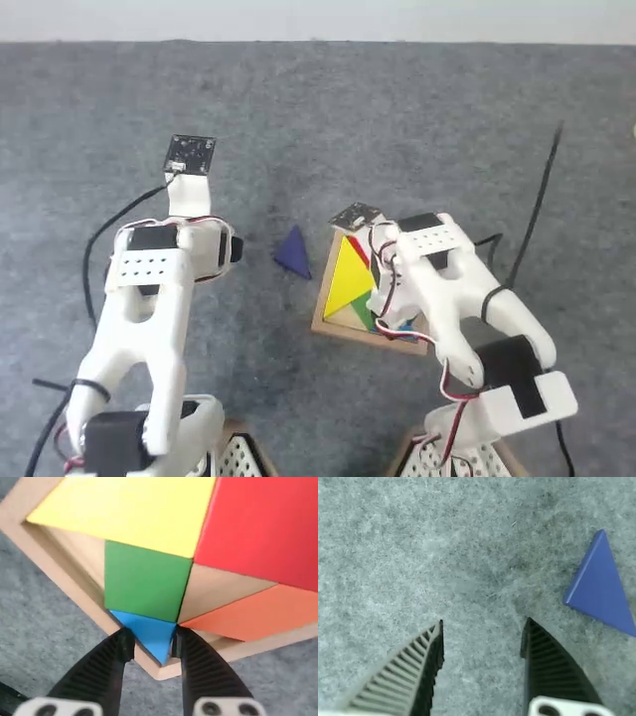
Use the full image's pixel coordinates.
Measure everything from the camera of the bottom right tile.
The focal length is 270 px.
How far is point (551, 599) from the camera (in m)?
0.168
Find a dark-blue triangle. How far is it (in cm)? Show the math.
Position in the image: (599, 586)
Endpoints: (562, 601), (620, 582)
Apparent span = sqrt((620 - 562)^2 + (601 - 582)^2) = 61 px
Actual span: about 3.5 cm
Distance = focal length * actual span / apparent span = 270 * 3.5 / 61 = 15.5 cm
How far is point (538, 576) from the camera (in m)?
0.166
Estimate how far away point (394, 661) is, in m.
0.100
